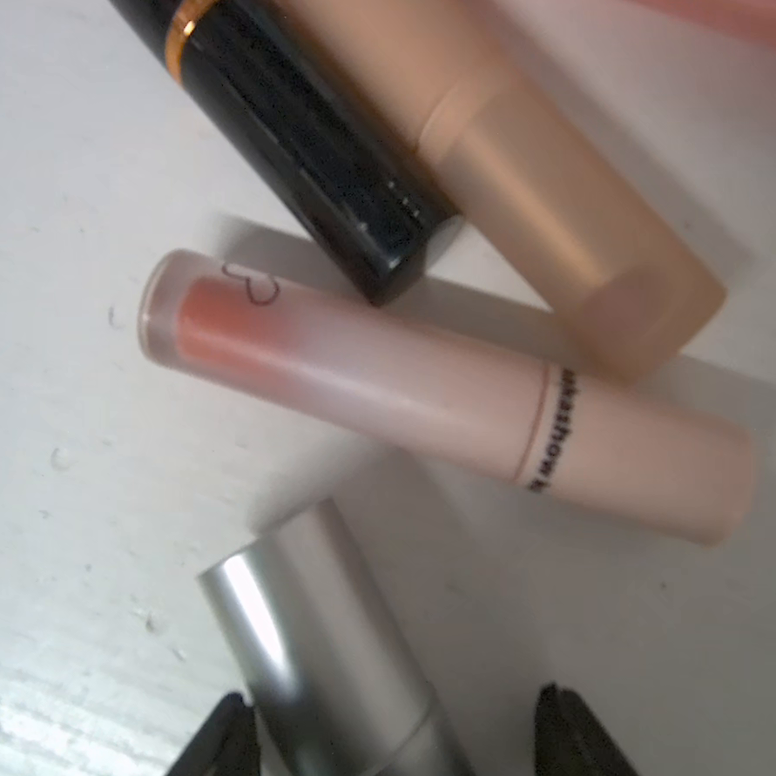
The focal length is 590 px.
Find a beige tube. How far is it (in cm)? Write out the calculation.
Position in the image: (524, 173)
Endpoints: (436, 175), (535, 86)
Apparent span = sqrt((535 - 436)**2 + (175 - 86)**2) = 133 px
Real span ~ 1.9 cm
Distance = focal length * real span / apparent span = 590 * 1.9 / 133 = 8.4 cm
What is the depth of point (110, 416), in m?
0.103
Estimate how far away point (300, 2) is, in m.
0.091
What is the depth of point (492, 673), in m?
0.099
